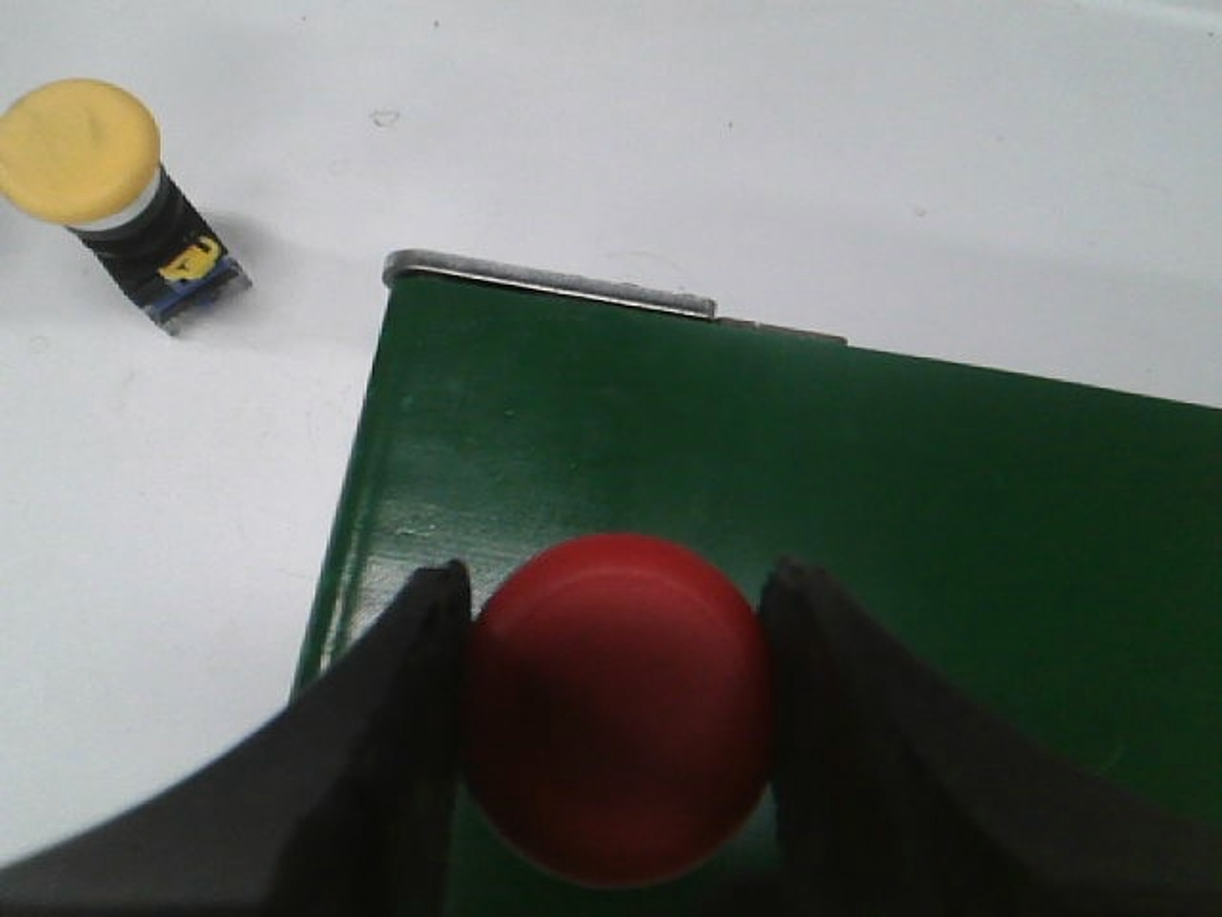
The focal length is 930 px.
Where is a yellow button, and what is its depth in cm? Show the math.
Position in the image: (79, 138)
Opposite edges: (80, 79), (80, 224)
Span in pixels = 224 − 79 = 145 px
Real span ≈ 3.7 cm
Distance = focal length × real span / span in pixels = 930 × 3.7 / 145 = 23.7 cm
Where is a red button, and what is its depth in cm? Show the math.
Position in the image: (617, 725)
Opposite edges: (464, 710), (770, 710)
Span in pixels = 770 − 464 = 306 px
Real span ≈ 3.7 cm
Distance = focal length × real span / span in pixels = 930 × 3.7 / 306 = 11.2 cm
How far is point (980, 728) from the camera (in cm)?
8.2
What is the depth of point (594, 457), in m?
0.216
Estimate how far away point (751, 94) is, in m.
0.327
